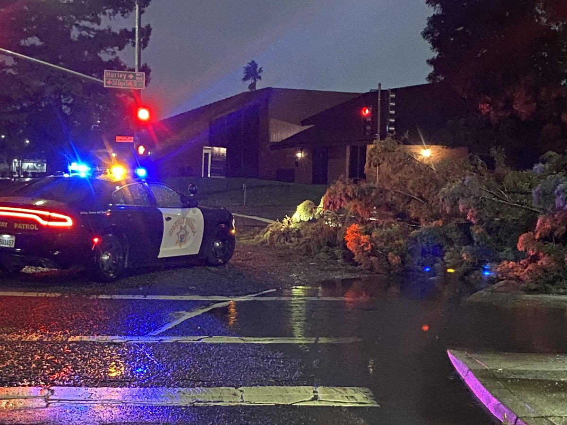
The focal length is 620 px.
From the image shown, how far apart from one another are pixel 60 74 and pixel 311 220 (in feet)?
87.3

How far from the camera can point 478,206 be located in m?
10.9

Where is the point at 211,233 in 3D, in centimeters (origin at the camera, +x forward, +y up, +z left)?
(1107, -36, 128)

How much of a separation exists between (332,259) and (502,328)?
5.39 metres

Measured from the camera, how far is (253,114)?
1581 inches

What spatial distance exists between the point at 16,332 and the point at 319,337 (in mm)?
3194

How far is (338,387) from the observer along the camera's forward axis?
5.35 m

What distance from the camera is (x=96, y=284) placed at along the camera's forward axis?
901 centimetres

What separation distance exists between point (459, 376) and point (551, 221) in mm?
5007

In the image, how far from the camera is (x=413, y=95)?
35375mm

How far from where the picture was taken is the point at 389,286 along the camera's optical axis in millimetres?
10023

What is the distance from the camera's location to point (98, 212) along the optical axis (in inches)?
348

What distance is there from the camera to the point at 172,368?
5645 millimetres

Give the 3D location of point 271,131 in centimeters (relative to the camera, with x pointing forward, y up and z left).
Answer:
(3931, 511, 73)

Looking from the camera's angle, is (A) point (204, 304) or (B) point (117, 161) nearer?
(A) point (204, 304)

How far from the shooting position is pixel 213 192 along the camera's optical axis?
111ft

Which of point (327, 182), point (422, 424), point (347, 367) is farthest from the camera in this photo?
point (327, 182)

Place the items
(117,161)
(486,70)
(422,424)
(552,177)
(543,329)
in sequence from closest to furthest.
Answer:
(422,424)
(543,329)
(552,177)
(117,161)
(486,70)

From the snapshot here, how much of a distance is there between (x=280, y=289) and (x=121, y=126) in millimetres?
32000

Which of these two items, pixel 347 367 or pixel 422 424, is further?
pixel 347 367

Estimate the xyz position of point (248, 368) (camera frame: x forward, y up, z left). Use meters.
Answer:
(5.71, -1.43, 0.32)

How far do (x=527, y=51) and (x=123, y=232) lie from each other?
57.8 ft

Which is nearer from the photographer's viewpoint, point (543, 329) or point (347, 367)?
point (347, 367)
